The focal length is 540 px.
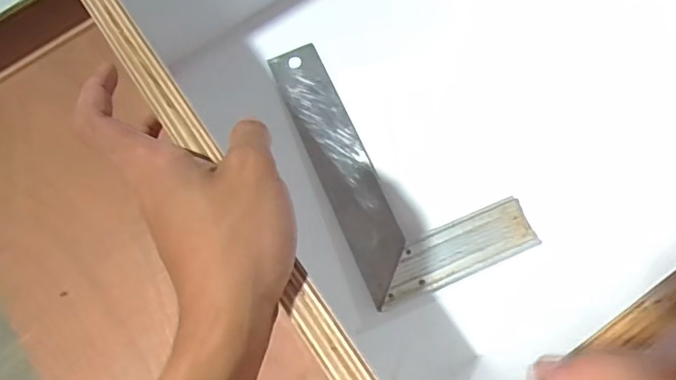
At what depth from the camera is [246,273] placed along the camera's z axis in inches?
9.81

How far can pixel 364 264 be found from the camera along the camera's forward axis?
436 mm

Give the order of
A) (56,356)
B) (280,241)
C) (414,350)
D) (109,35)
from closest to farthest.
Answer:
(280,241) < (109,35) < (414,350) < (56,356)

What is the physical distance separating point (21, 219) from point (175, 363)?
4.299 feet

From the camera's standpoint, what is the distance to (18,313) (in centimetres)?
125.7

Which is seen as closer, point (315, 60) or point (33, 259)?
point (315, 60)

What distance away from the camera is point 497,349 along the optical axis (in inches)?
16.29

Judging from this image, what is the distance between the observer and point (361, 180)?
0.459m

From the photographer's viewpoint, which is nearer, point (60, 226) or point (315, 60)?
point (315, 60)

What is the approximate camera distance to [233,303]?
243 millimetres

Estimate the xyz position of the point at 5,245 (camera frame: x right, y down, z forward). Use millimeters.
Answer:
(-809, 135, 1315)

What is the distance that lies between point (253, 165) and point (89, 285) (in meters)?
1.226

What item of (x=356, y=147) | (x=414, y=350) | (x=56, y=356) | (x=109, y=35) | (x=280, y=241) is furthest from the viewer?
(x=56, y=356)

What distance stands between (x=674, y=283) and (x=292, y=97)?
1.085 feet

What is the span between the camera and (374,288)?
428 millimetres

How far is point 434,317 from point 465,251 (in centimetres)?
5.9

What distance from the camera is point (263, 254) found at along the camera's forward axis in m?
0.255

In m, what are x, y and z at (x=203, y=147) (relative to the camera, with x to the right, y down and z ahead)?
(-0.075, -0.024, 0.301)

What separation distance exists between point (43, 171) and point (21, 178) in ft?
0.188

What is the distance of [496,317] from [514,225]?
7.7 cm

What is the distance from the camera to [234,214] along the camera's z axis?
9.99 inches

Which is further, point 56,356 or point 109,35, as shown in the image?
point 56,356

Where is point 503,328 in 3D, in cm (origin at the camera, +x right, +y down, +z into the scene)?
(13.2, 11.0, 43.0)
